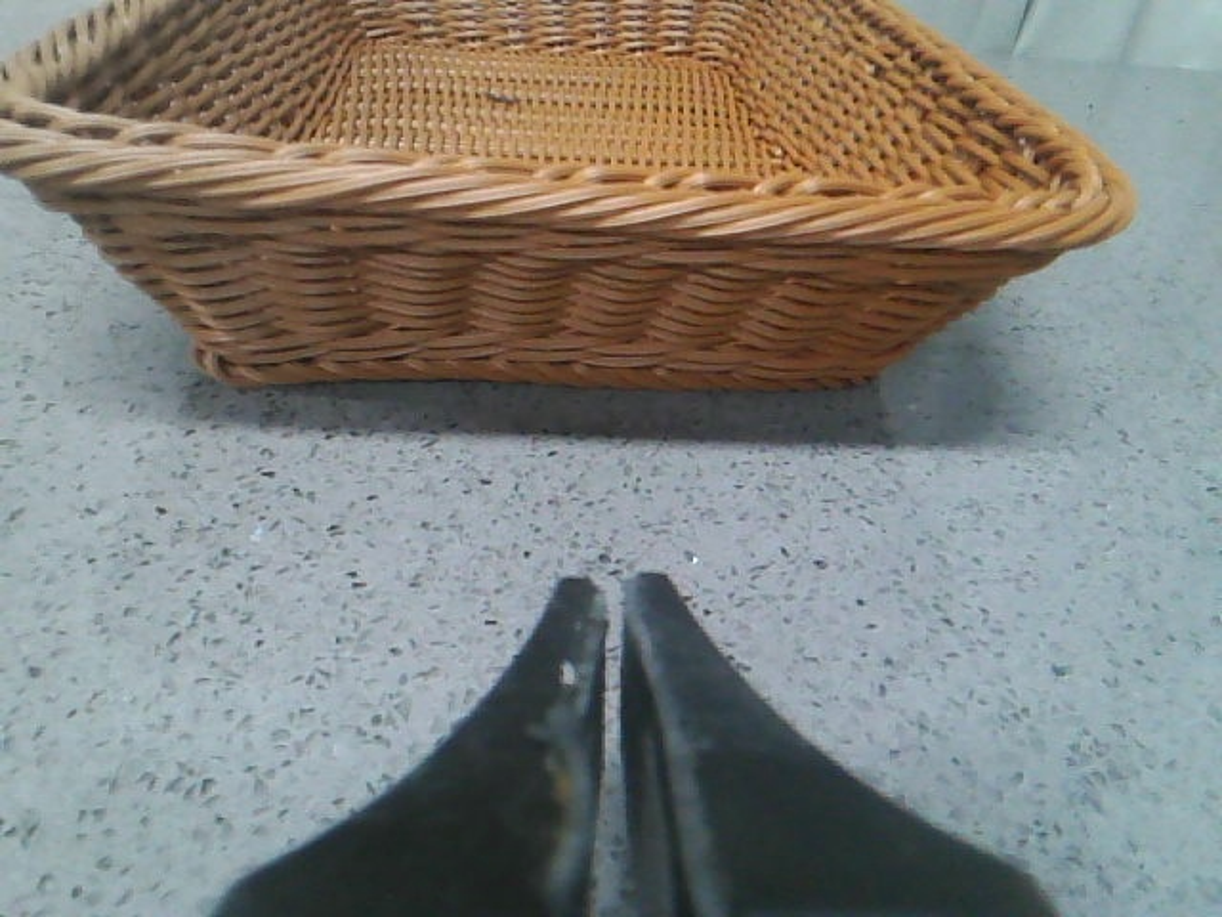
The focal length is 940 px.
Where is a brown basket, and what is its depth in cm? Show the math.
Pixel: (587, 191)
Opposite edges: (37, 193), (1131, 193)
Size in pixels = 1131 - 37 = 1094 px
Real size ≈ 21.5 cm
Distance from the camera = focal length · real size / size in pixels = 940 · 21.5 / 1094 = 18.5 cm
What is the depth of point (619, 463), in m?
0.216
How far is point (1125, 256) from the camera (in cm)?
34.3
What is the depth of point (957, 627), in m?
0.183
